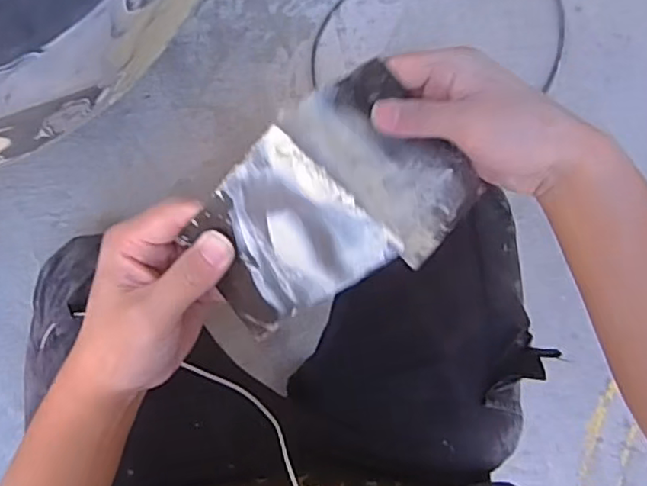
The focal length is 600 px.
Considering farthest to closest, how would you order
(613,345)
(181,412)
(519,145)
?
(181,412) > (613,345) > (519,145)

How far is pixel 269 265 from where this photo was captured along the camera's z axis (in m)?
0.30

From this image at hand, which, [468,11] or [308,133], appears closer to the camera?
[308,133]

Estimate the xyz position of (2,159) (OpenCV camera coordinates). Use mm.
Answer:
(-296, -77, 537)

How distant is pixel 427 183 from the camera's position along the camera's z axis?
1.318 ft

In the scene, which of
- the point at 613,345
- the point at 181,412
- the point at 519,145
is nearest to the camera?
the point at 519,145

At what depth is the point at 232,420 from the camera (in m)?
0.55

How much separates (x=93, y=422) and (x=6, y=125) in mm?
309

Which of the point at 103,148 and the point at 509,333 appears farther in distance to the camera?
the point at 103,148

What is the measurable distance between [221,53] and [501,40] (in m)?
0.41

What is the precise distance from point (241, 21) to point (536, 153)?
0.59 metres

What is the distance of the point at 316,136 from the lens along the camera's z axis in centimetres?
36.9

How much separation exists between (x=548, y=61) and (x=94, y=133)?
0.65 meters

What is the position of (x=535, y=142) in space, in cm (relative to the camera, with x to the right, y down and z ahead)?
(12.1, -5.8, 35.8)

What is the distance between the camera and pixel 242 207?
11.15 inches

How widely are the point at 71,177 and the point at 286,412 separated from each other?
447 millimetres

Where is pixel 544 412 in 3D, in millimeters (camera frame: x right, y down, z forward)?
(316, 243, 895)

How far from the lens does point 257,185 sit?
0.27m

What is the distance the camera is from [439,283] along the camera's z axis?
0.58m

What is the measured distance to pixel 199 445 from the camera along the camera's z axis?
20.47 inches

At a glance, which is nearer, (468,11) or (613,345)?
(613,345)

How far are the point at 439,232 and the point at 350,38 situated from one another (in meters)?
0.53

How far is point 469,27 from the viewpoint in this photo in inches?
35.51
